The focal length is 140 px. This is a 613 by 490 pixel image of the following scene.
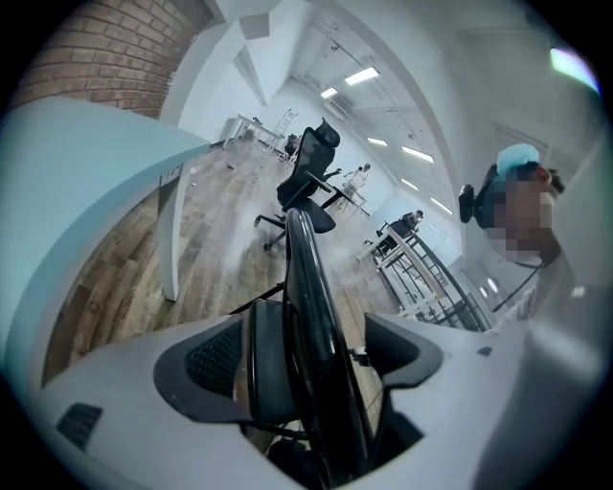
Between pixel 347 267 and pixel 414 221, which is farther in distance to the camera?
pixel 414 221

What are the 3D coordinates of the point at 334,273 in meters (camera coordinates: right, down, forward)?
(0.366, 0.349, 1.727)

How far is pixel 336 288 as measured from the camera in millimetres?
1532

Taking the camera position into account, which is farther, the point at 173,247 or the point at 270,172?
the point at 270,172

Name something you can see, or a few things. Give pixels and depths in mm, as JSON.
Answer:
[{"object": "black office chair", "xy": [311, 176], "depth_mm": 945}]

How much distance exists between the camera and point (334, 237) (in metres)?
2.579

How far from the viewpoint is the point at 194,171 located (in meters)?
1.454

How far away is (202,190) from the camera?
131.2 centimetres

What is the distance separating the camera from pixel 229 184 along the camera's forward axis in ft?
5.613

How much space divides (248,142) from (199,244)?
5.389 meters

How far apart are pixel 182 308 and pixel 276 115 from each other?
7.121 m

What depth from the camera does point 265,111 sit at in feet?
14.771

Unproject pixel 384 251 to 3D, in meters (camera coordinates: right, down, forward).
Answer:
(2.036, 0.168, 3.428)

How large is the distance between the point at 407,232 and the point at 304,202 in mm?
3093

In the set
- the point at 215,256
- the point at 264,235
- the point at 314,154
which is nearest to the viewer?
the point at 215,256

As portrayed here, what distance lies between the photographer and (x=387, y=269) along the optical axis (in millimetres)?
2817

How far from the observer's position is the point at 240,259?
1047 mm

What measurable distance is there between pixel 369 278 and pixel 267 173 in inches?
112.76
